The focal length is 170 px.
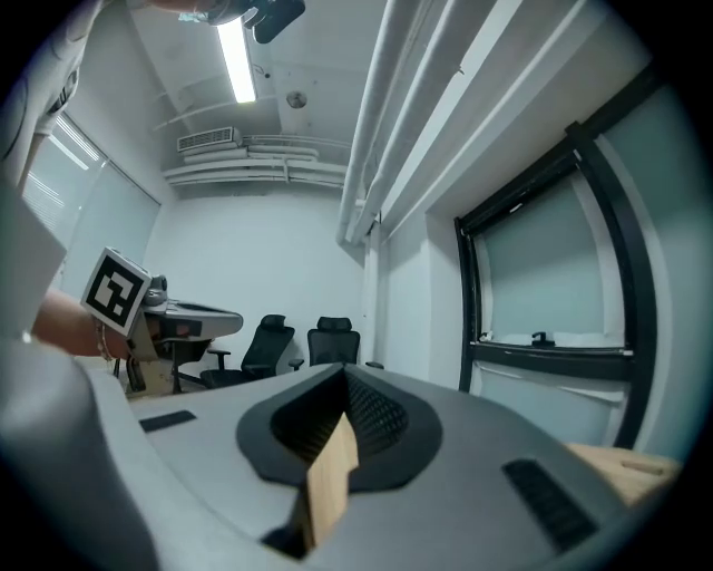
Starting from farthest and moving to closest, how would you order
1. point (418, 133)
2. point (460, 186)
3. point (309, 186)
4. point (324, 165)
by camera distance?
1. point (309, 186)
2. point (324, 165)
3. point (460, 186)
4. point (418, 133)

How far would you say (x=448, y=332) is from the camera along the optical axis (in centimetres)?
90.9

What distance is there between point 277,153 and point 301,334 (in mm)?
2238

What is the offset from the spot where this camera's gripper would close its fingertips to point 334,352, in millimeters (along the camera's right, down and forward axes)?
(-128, 606, 1410)

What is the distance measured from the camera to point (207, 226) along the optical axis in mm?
1842

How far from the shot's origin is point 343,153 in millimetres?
2033

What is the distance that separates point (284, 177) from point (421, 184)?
1679mm

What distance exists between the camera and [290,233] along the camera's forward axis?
2.03m

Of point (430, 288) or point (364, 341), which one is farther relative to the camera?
point (364, 341)

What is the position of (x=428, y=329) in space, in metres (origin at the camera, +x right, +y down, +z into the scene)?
(0.464, 0.271, 0.912)

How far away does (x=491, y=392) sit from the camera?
696mm

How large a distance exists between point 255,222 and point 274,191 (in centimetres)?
56.3

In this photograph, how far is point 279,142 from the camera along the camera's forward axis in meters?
1.72

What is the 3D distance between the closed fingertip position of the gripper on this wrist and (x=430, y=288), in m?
0.97

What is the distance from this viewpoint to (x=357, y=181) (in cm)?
106.9

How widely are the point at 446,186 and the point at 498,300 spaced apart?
733 mm

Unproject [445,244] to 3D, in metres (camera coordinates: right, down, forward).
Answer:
(0.645, -0.259, 1.025)

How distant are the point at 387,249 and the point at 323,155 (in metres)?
1.67

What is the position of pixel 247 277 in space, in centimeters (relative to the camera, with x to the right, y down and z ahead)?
(-120.5, -7.3, 182.9)

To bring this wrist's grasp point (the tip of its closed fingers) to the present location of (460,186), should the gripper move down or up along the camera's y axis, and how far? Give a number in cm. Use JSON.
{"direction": "up", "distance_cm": 59.5}

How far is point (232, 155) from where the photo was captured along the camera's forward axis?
1.52 metres

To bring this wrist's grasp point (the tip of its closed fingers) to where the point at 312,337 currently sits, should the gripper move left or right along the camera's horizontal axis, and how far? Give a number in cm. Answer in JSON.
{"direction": "left", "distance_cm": 34.8}

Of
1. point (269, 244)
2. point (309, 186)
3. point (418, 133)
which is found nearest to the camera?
point (418, 133)

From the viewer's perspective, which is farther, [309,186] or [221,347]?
[309,186]

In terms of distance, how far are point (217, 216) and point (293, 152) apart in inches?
53.11

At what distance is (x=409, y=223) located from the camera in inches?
51.41
